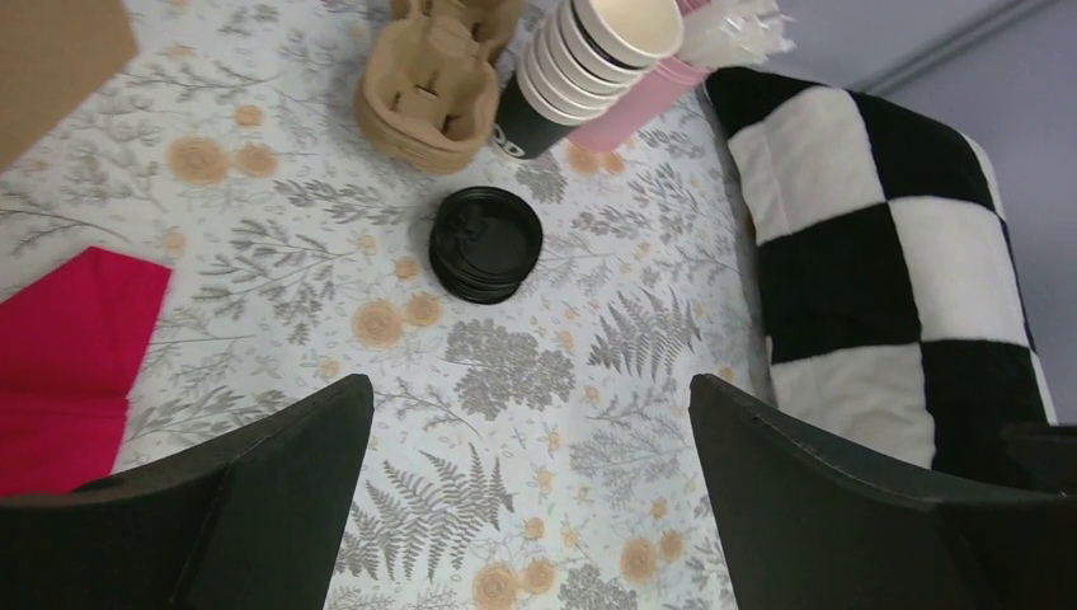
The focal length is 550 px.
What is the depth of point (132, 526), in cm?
6.1
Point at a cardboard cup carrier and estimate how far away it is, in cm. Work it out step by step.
Position in the image: (432, 76)
Edge pixels: (367, 60), (498, 92)
Size in the image = √((498 - 367)² + (92 - 60)²) = 135 px
Actual size ≈ 10.7 cm
Depth = focal length × actual size / size in the image = 550 × 10.7 / 135 = 43.6 cm
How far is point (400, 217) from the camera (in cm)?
48.0
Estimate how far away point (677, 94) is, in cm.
50.8
